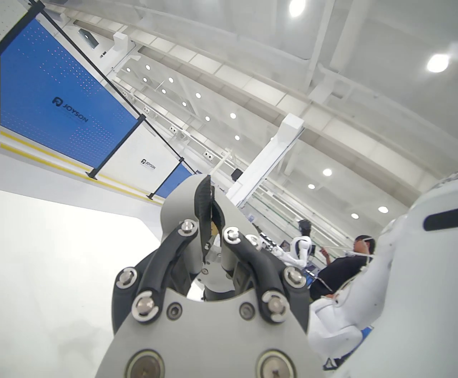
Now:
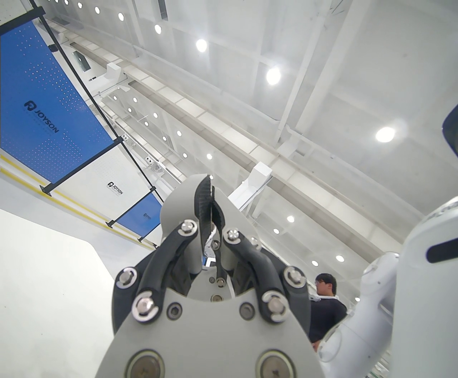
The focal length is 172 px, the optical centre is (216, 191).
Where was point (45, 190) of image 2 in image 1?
[91, 175]
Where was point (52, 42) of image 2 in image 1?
[56, 30]
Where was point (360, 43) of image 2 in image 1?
out of view
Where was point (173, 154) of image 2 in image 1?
[195, 119]
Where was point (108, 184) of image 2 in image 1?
[142, 162]
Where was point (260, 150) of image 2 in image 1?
[289, 100]
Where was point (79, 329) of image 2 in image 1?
hidden
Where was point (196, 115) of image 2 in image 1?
[213, 71]
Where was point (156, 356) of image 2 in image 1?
on the gripper
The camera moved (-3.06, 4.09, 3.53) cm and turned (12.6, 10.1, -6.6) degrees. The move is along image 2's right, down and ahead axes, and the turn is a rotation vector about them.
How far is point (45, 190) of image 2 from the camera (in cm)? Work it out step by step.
In image 1: (91, 175)
Lens distortion: too large to triangulate
Depth by eye: about 179.7 cm
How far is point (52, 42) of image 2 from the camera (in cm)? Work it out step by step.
In image 1: (56, 30)
Lens distortion: too large to triangulate
Depth by eye: about 117.3 cm
